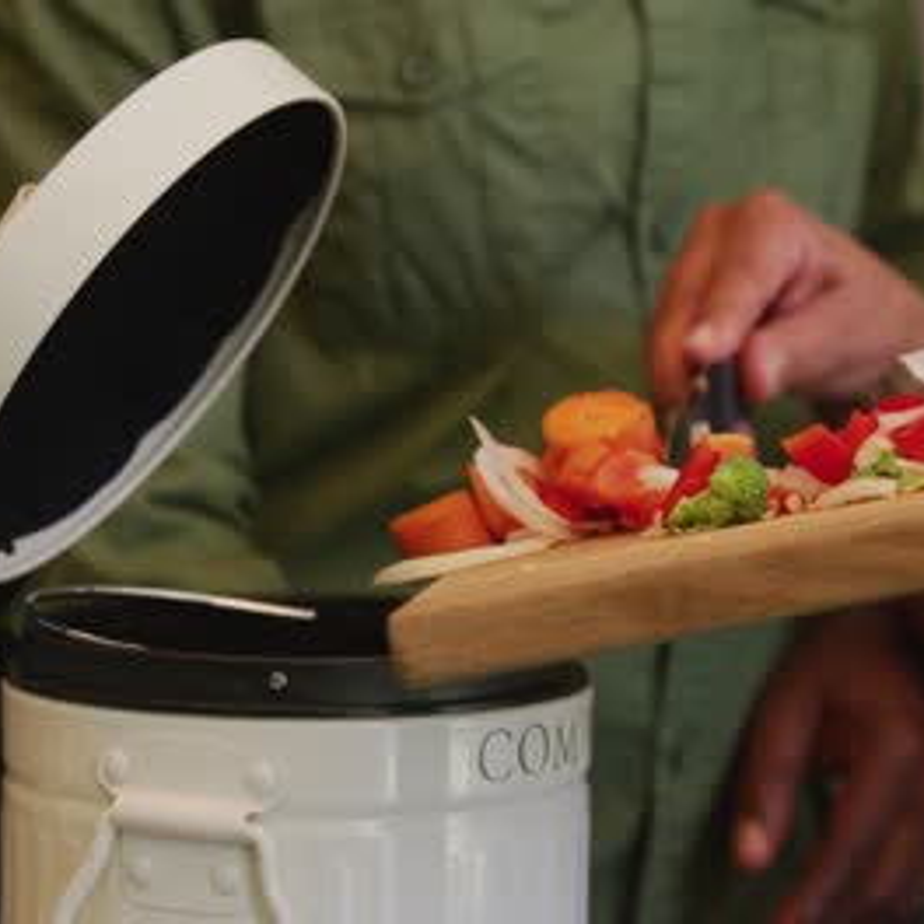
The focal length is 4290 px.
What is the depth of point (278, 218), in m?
1.371
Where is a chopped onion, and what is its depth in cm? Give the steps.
Position in the image: (456, 561)
Opposite edges: (376, 579), (551, 540)
Size in pixels = √((551 - 376)² + (579 - 540)²) = 179 px
Physical size ≈ 5.4 cm
Distance from the camera = focal length × physical size / size in pixels = 4290 × 5.4 / 179 = 129.4 cm
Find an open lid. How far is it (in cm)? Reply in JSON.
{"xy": [110, 309], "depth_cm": 130.3}
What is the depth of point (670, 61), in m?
1.687
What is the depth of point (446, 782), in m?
1.221
